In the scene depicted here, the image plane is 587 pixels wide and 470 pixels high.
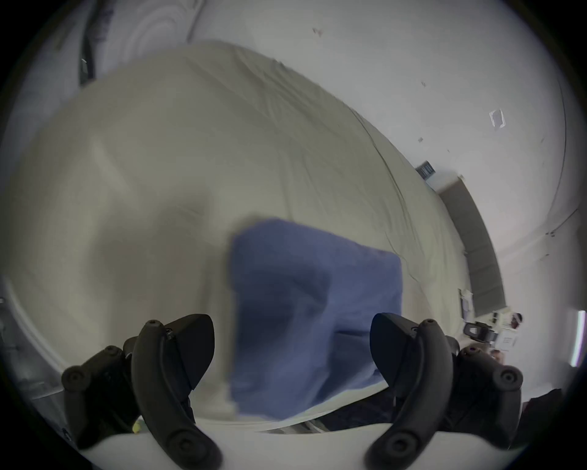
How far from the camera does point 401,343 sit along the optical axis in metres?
0.061

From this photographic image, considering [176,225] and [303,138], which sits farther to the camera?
[303,138]

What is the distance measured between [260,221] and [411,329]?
6.48 inches

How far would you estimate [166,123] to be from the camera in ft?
0.528

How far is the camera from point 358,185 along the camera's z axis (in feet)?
1.092

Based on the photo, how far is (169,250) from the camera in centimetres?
12.8

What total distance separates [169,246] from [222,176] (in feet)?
0.320

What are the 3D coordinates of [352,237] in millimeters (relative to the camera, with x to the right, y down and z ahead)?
(89, 3, 256)

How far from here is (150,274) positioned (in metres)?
0.112

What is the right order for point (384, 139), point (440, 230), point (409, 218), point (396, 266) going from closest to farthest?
1. point (396, 266)
2. point (409, 218)
3. point (440, 230)
4. point (384, 139)

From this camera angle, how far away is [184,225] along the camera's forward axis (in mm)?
143

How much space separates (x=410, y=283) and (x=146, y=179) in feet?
1.524

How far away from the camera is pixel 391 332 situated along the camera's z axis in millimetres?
72

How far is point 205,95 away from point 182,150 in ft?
0.515

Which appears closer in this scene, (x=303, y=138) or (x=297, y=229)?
(x=297, y=229)

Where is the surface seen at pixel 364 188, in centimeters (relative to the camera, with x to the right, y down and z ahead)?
(15.1, -10.2, 34.5)

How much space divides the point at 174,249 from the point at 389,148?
99.8cm

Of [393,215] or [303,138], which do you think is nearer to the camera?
[303,138]

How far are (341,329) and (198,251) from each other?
0.176 metres

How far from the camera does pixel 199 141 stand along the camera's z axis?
18.0 cm

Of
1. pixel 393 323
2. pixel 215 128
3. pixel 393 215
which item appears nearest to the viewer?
pixel 393 323

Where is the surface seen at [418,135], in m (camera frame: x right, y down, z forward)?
(0.875, -0.705, 0.875)

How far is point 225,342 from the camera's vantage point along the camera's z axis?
12.8 cm
